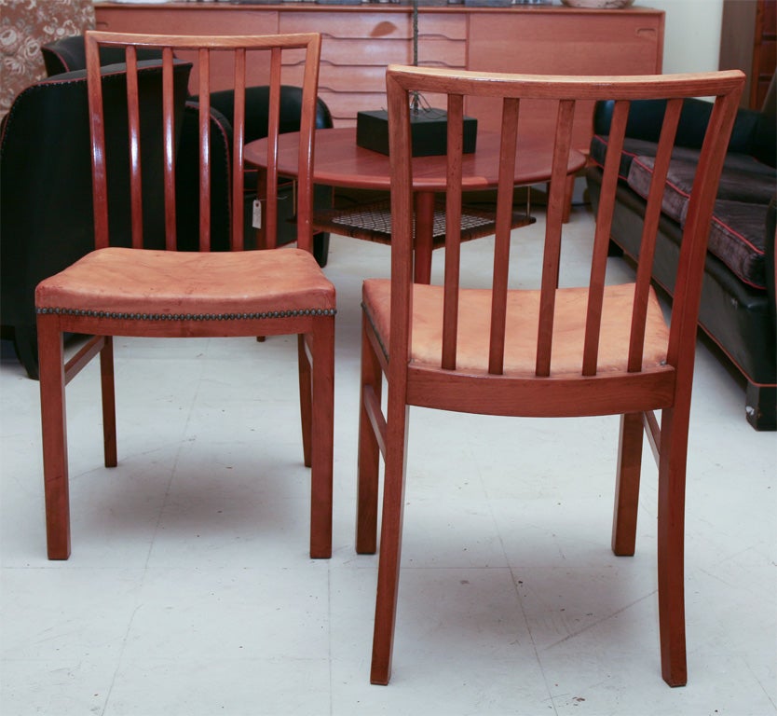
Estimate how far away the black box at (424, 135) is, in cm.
299.4
